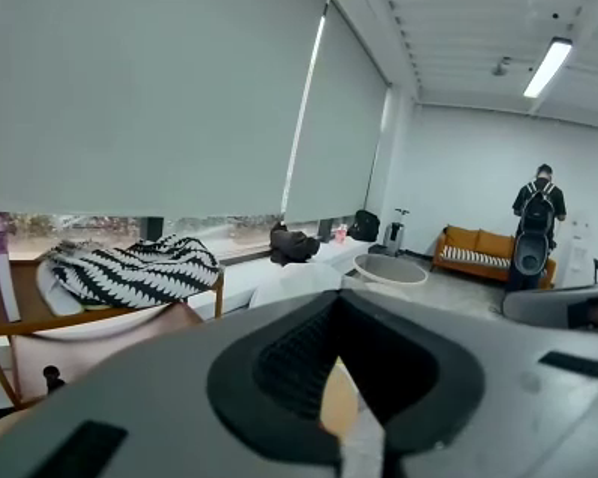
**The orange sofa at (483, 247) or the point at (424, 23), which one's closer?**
point at (424, 23)

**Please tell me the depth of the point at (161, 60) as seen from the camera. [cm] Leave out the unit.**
69.4

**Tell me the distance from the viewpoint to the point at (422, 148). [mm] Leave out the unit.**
3258

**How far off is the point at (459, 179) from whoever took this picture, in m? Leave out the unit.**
3.022

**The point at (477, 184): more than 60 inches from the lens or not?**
Yep

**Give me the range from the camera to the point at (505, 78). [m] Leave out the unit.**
1.767

